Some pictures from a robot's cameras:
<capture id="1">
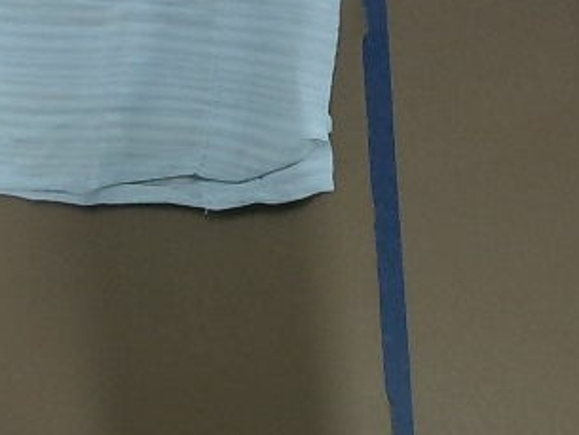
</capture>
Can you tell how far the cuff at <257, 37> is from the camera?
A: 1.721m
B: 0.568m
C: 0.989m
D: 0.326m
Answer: D
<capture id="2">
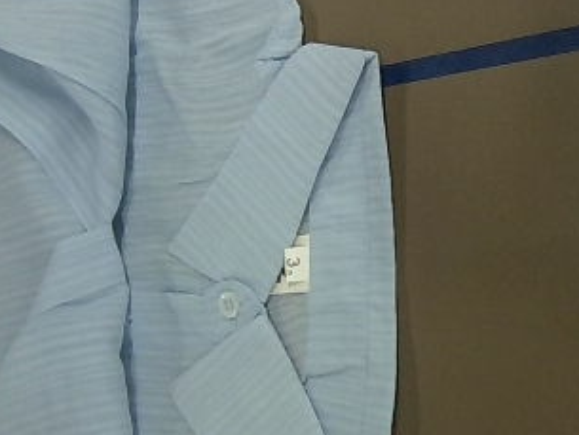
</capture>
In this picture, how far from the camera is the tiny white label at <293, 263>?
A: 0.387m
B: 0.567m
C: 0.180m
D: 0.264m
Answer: A
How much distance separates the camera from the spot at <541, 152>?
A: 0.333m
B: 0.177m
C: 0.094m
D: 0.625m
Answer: A
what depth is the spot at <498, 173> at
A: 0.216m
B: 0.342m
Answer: B
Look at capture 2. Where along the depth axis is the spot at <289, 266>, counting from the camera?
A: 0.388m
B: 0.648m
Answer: A
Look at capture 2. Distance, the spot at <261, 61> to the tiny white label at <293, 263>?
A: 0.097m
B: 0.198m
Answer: A
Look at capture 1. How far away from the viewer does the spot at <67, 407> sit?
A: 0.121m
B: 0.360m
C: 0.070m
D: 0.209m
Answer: B
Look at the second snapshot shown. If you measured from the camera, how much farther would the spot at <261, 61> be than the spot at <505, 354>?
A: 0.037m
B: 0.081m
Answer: B
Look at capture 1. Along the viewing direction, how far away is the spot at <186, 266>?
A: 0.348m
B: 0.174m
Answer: A
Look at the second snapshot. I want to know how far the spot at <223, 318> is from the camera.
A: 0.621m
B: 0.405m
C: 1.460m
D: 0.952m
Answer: B
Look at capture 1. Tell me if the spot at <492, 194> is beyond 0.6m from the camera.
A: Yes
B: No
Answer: B
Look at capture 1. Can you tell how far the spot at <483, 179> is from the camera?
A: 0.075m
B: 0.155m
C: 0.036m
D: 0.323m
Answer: D
